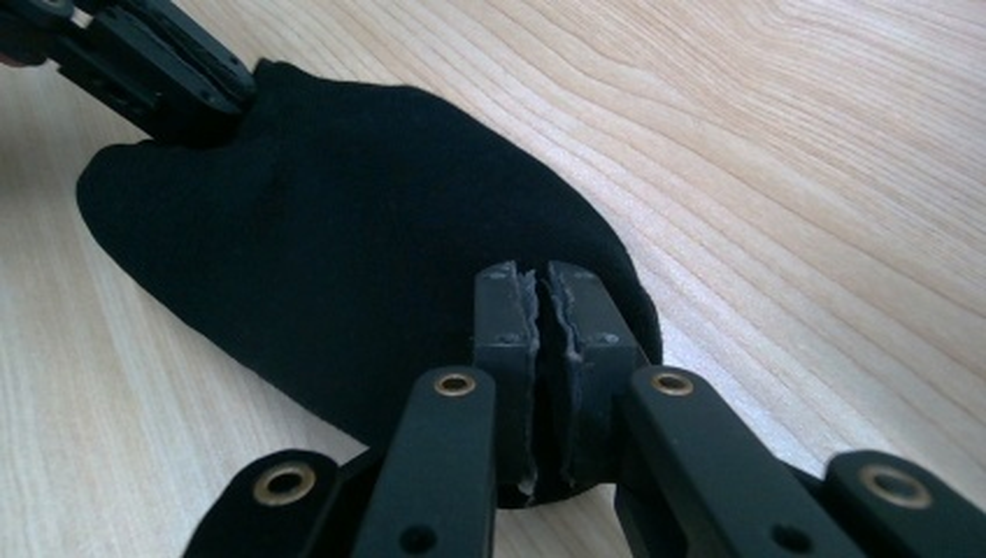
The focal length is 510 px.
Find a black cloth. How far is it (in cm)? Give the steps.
Pixel: (310, 235)
Edge pixels: (284, 392), (473, 119)
Span in pixels = √((473 - 284)² + (392 - 119)²) = 332 px
Actual span ≈ 8.2 cm
Depth = focal length × actual span / span in pixels = 510 × 8.2 / 332 = 12.6 cm
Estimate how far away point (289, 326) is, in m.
0.110
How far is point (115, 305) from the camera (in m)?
0.152
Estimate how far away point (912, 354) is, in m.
0.108
